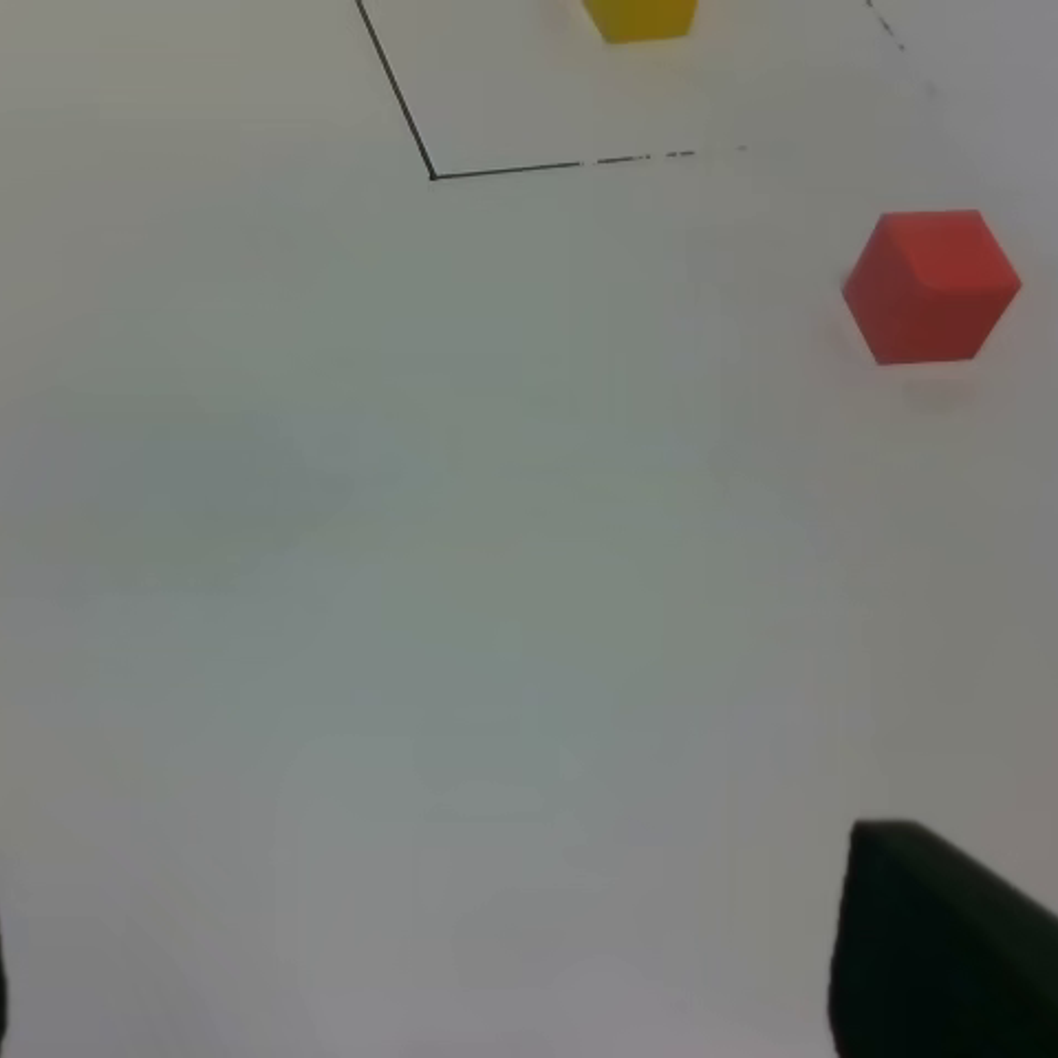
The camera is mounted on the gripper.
> How wide does the loose red block measure?
6.3 cm
> From where this photo was taken, how far away is the loose red block?
45.1 cm
